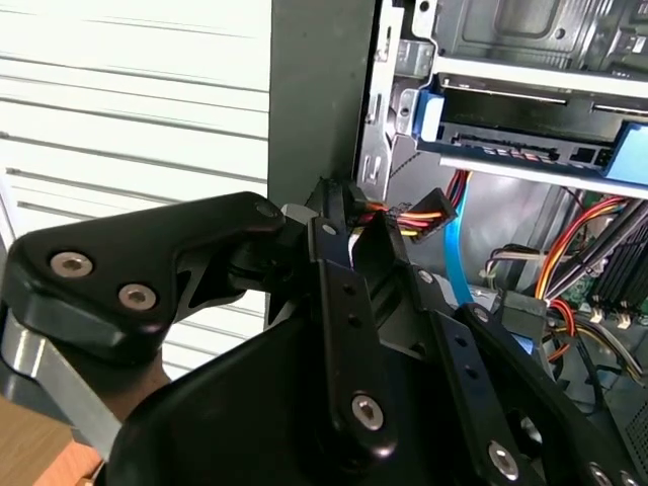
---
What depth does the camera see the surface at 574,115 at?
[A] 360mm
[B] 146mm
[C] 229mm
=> B
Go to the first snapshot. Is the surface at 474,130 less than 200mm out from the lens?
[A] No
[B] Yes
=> B
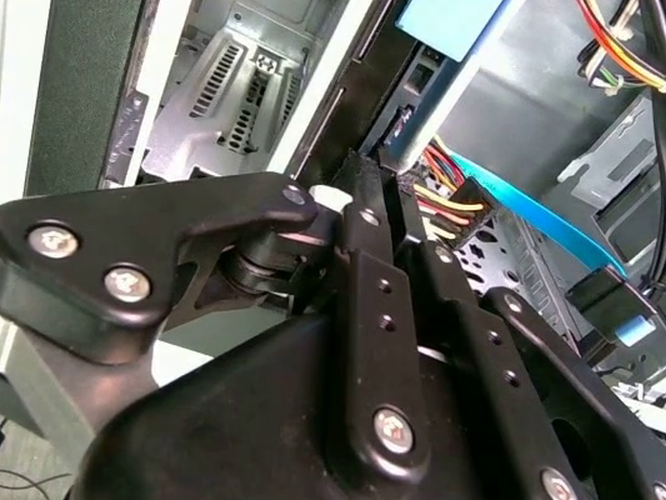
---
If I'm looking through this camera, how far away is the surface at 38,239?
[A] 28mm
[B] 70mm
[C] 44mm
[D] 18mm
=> B
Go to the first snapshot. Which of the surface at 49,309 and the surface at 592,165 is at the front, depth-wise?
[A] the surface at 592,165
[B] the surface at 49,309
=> B
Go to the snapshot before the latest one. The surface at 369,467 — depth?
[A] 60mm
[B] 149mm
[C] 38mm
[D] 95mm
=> A
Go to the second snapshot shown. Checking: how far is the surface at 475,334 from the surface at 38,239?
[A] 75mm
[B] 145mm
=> A
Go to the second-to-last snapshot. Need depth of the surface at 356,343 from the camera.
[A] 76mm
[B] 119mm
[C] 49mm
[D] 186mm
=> A
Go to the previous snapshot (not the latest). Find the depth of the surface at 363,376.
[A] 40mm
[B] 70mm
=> B
